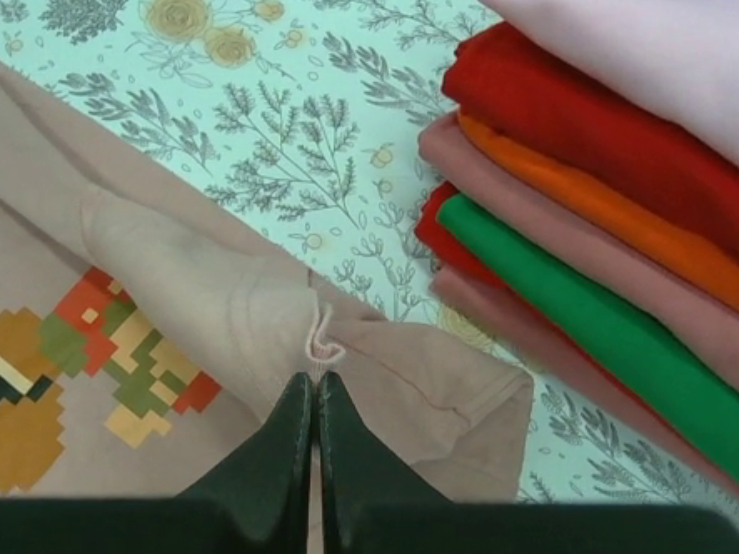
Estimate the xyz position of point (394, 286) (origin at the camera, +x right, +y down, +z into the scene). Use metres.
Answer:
(0.013, 0.005, 0.364)

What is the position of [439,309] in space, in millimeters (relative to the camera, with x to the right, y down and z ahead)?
(38, 18, 363)

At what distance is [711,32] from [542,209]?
0.304ft

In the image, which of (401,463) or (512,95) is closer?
(401,463)

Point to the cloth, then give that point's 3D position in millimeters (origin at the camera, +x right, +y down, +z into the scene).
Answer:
(5, 214), at (-201, -35, 348)

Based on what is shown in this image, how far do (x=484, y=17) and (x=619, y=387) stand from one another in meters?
0.252

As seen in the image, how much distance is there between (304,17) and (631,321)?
10.76 inches

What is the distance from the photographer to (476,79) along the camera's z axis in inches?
11.11

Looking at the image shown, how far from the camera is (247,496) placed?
0.256 feet

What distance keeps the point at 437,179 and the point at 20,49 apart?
26.6 cm

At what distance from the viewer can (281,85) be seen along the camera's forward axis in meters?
0.401

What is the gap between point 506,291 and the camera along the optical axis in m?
0.343

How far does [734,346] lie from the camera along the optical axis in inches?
10.51

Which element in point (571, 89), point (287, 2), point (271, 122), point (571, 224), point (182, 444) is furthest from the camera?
point (287, 2)

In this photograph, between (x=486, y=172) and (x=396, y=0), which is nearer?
(x=486, y=172)

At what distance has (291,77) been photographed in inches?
15.91

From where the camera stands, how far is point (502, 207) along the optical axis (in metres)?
0.307

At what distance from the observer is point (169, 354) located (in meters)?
0.333
